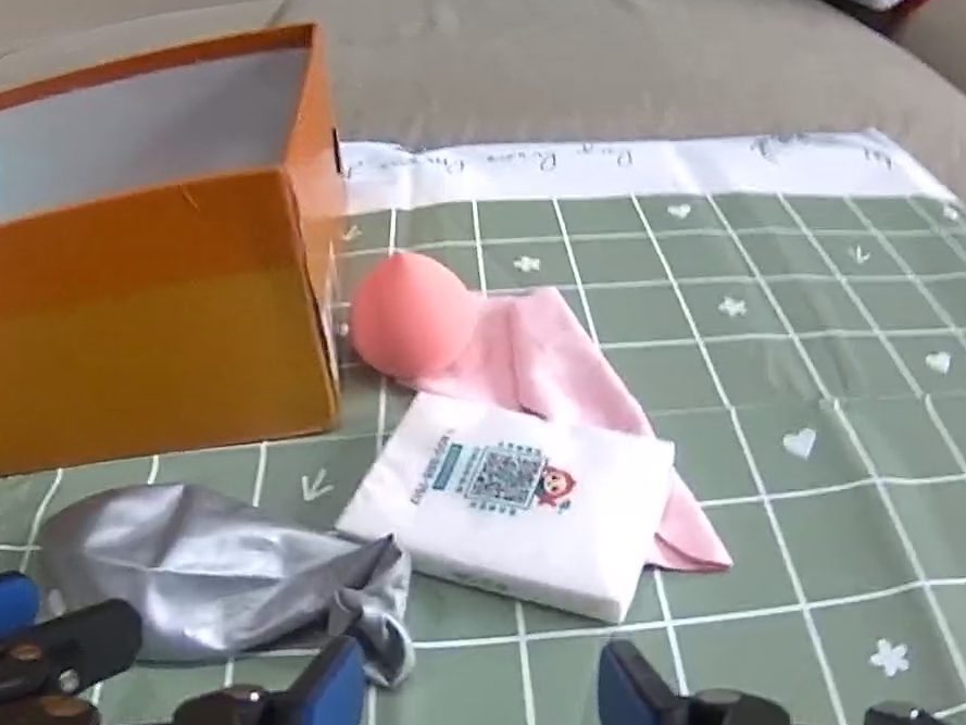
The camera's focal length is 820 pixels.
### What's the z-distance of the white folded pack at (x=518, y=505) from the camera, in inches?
about 10.2 in

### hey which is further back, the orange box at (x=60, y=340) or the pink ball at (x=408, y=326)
the pink ball

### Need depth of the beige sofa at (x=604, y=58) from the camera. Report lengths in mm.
about 622 mm

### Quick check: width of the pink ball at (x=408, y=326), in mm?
about 52 mm

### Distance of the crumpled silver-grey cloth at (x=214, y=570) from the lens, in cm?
about 24.0 cm

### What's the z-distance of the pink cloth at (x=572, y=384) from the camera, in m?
about 0.318 m

